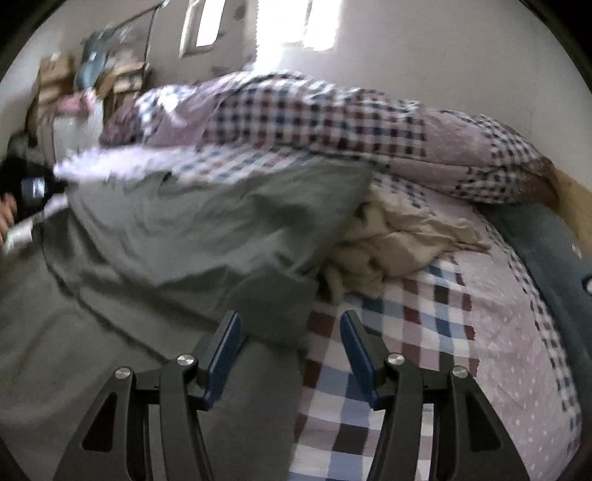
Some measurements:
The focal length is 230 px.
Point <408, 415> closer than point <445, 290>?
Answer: yes
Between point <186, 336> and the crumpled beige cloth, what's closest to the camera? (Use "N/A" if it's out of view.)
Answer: point <186, 336>
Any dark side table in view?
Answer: no
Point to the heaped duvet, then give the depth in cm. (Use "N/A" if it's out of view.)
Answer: <333, 115>, 53.4 cm
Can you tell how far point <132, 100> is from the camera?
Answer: 68.2 cm
